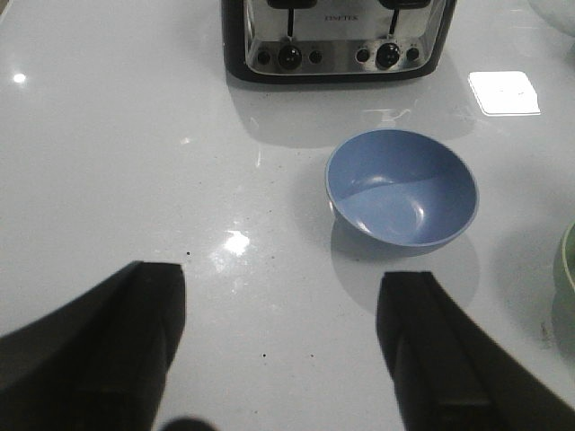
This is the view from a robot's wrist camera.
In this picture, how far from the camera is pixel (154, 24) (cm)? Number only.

62.8

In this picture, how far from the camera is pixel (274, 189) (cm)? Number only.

45.5

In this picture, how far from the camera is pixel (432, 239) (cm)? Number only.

40.1

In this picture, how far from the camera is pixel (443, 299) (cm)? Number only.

9.7

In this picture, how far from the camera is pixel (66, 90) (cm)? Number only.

53.9

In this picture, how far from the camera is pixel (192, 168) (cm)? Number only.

46.9

